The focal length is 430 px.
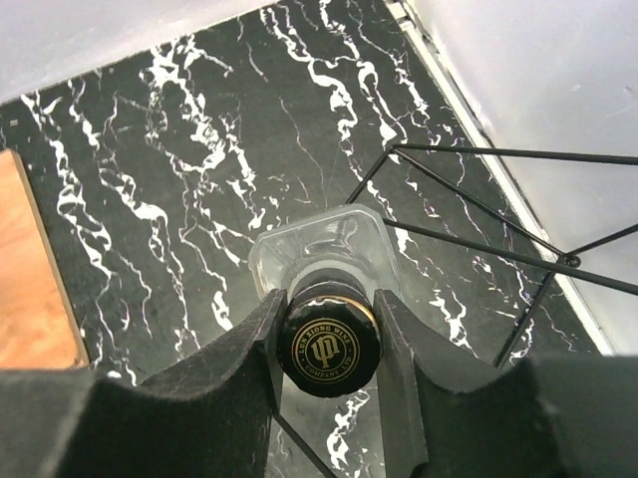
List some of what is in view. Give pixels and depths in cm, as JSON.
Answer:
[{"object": "bottle", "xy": [329, 344], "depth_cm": 11.3}]

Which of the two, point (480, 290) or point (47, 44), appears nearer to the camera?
point (480, 290)

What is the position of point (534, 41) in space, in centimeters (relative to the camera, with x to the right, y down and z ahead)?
(17.8, -16.3, 34.7)

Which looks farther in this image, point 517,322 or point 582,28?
point 517,322

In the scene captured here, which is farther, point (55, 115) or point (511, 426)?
point (55, 115)

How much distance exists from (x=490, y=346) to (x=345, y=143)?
0.771 ft

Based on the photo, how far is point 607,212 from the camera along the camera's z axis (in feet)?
1.110

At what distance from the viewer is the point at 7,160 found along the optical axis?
0.417 metres

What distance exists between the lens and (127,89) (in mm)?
453

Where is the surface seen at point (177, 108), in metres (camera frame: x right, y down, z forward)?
(-0.143, -0.133, 0.446)

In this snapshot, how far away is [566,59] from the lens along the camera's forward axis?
1.050 ft

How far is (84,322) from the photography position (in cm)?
38.8

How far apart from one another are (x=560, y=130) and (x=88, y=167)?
43.6 cm

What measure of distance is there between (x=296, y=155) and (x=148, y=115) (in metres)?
0.158

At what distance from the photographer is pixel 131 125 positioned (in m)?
0.441

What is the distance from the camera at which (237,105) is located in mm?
446

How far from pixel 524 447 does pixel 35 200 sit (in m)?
0.483

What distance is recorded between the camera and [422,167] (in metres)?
0.421
